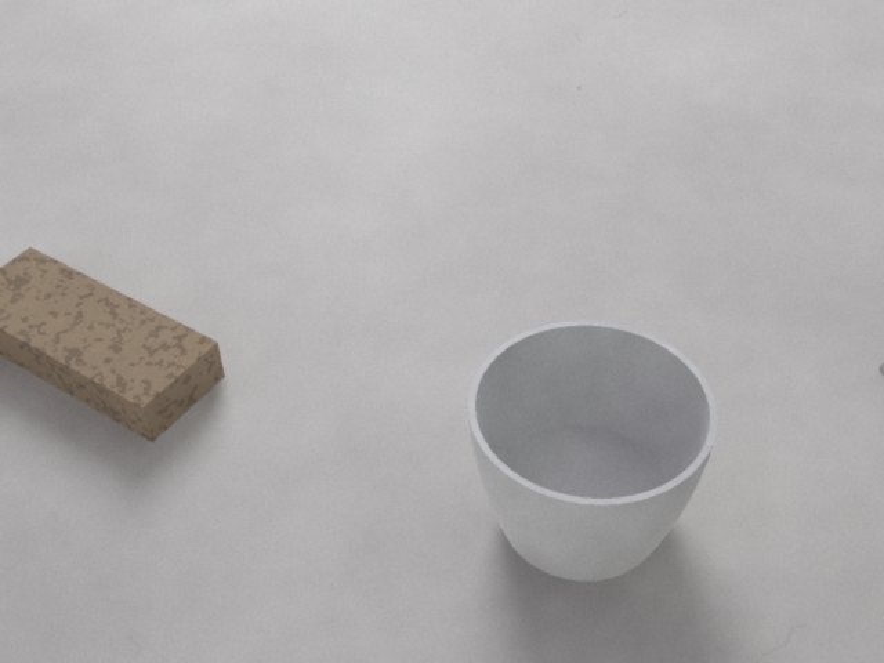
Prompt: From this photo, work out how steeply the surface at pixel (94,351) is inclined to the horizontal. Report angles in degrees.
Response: 0 deg.

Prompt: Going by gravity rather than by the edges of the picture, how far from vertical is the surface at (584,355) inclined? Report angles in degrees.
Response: 7 deg.

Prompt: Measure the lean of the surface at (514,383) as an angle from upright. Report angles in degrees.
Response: 8 deg.

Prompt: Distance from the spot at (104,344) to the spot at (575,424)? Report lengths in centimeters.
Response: 12.6 centimetres.

